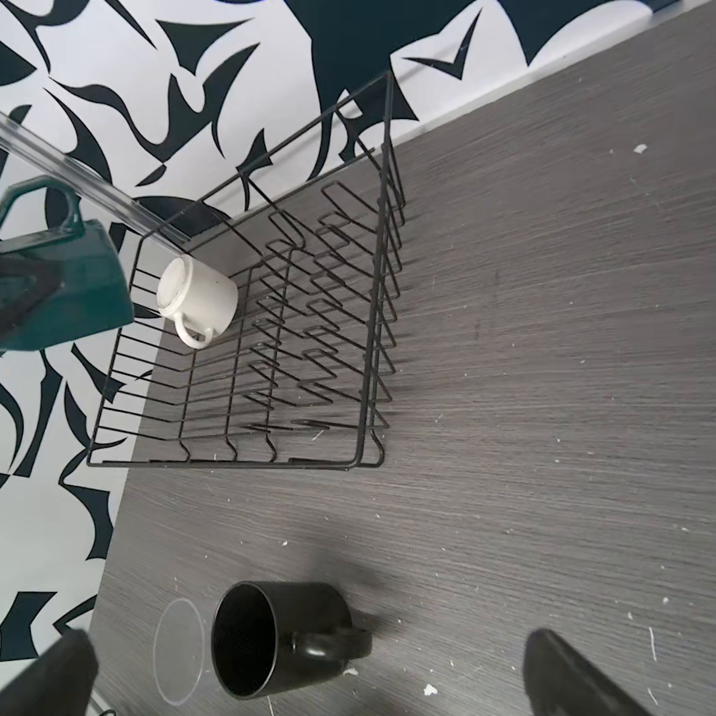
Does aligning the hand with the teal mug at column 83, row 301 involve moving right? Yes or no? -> No
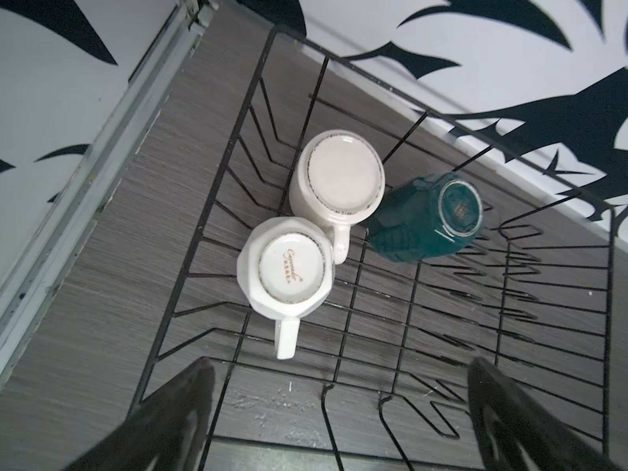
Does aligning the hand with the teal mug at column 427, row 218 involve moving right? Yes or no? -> Yes
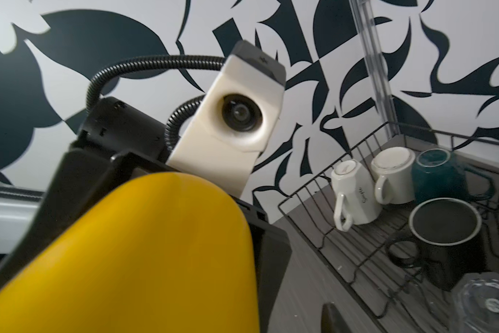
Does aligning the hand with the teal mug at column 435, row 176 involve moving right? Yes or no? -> Yes
